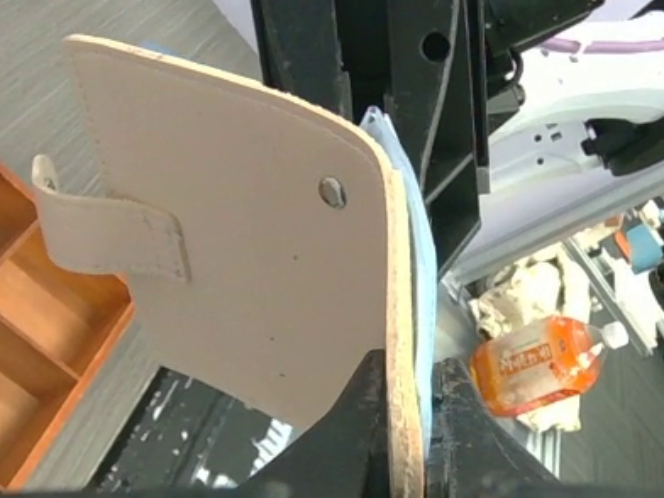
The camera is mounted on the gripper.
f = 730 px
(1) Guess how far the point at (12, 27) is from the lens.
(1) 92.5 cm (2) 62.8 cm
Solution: (2)
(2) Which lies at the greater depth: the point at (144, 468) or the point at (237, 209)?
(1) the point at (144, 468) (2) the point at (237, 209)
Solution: (1)
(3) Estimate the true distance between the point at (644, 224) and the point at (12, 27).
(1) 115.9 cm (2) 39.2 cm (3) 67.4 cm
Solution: (1)
